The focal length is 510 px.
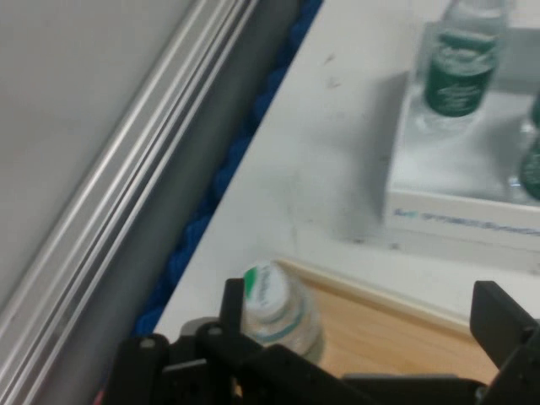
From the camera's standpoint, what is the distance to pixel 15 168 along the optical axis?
0.555 meters

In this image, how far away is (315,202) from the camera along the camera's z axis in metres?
0.542

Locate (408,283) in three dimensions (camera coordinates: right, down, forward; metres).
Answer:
(0.132, 0.078, 0.488)

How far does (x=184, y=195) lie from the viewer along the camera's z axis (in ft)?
2.574

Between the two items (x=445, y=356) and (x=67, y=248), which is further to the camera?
(x=67, y=248)

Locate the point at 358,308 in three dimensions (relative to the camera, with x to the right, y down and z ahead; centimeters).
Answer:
(8.3, 10.1, 48.5)

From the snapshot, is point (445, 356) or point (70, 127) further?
point (70, 127)

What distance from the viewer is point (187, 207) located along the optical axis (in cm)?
80.6

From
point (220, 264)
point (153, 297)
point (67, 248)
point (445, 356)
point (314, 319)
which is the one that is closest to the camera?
point (314, 319)

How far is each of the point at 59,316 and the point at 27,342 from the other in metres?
0.041

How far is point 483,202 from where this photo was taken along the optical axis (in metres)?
0.431

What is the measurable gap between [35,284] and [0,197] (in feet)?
0.350

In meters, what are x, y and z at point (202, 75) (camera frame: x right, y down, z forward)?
(-0.095, -0.176, 0.711)

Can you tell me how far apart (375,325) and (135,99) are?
42.5 centimetres

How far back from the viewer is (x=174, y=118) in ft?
2.232

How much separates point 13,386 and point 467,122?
1.800 feet

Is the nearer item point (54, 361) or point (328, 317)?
point (328, 317)

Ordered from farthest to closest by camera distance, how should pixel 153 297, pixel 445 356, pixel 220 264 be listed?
pixel 153 297, pixel 220 264, pixel 445 356

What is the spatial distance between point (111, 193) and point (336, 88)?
0.301 meters

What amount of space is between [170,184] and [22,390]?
320 millimetres

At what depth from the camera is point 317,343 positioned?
402mm

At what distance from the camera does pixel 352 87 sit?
599 millimetres

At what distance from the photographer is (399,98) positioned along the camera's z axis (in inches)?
22.91
